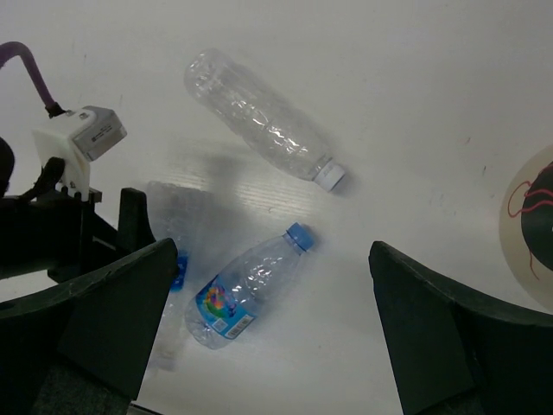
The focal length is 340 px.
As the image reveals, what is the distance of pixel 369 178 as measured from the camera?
0.386 meters

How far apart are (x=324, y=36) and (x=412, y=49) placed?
0.103 metres

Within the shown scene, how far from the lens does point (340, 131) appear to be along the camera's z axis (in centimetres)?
39.5

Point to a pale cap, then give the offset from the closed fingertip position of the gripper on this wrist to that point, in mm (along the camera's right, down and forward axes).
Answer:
(329,175), offset (53, -49, 201)

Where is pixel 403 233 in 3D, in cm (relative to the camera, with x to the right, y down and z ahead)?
(13.3, 3.2, 37.6)

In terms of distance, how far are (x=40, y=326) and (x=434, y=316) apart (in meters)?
0.090

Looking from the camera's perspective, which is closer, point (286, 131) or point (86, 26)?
point (286, 131)

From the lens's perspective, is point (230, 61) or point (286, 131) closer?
point (286, 131)

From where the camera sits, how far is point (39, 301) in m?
0.081

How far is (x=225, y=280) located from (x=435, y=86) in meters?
0.314

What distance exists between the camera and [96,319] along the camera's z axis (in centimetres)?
8.9

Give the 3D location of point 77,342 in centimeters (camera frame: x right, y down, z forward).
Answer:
(-5.0, 3.3, 8.1)

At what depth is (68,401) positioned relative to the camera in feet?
0.262

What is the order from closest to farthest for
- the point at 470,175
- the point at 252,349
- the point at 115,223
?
the point at 470,175, the point at 252,349, the point at 115,223

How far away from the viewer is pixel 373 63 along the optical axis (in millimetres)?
391

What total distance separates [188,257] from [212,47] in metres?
0.267

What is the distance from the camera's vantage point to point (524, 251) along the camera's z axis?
314mm

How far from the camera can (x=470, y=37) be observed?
14.64 inches

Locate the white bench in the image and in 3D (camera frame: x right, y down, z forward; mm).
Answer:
(415, 78), at (148, -143, 381)
